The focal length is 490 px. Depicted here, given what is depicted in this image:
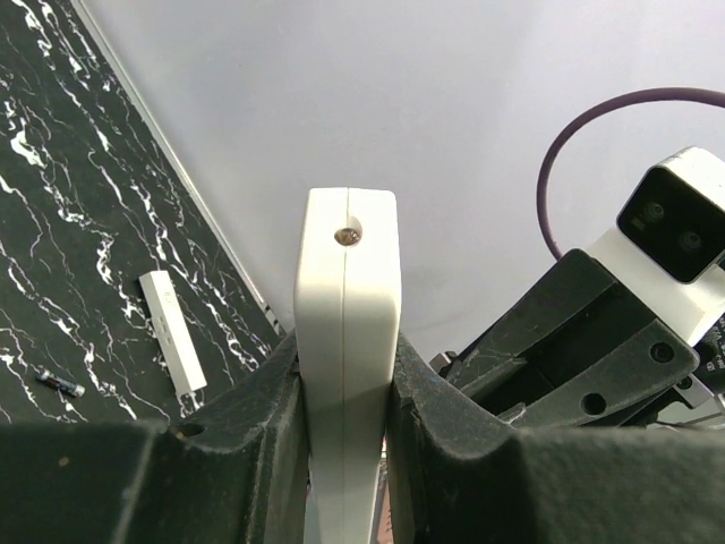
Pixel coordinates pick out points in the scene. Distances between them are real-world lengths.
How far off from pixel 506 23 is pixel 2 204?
63.6 cm

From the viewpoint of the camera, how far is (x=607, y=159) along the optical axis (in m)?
0.709

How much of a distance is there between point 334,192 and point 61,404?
453mm

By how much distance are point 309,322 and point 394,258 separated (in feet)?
0.065

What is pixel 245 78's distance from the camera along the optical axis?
75.2 centimetres

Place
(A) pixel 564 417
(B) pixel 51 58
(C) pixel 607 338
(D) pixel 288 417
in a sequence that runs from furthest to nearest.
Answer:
1. (B) pixel 51 58
2. (C) pixel 607 338
3. (A) pixel 564 417
4. (D) pixel 288 417

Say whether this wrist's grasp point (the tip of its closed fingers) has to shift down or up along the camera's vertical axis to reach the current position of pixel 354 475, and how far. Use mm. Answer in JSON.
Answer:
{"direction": "down", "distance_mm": 33}

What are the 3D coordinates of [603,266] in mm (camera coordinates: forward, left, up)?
(207, -101, 2)

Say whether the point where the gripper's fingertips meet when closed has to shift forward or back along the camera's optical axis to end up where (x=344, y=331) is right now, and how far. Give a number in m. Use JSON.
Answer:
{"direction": "back", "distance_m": 0.058}

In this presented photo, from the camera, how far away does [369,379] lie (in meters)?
0.100

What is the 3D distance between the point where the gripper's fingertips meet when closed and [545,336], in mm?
93

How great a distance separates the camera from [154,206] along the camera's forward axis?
0.672m

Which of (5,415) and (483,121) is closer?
(5,415)

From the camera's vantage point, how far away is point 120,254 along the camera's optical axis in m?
0.578

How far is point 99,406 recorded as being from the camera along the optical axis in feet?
1.558

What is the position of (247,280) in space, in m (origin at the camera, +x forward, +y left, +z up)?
(0.829, 0.195, -0.015)

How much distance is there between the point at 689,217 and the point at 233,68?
2.320 ft

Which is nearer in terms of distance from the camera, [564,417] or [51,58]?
[564,417]

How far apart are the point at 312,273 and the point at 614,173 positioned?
0.744m

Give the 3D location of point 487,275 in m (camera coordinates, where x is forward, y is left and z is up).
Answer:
(0.815, -0.207, -0.007)

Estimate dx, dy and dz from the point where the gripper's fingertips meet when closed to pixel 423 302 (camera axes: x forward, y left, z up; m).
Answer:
(0.707, -0.110, -0.033)

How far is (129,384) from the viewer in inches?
20.35

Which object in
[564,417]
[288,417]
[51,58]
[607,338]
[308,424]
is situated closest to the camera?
[288,417]

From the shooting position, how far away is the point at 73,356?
470mm

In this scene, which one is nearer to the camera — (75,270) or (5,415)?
(5,415)

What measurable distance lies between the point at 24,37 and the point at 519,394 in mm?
676

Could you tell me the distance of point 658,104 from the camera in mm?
668
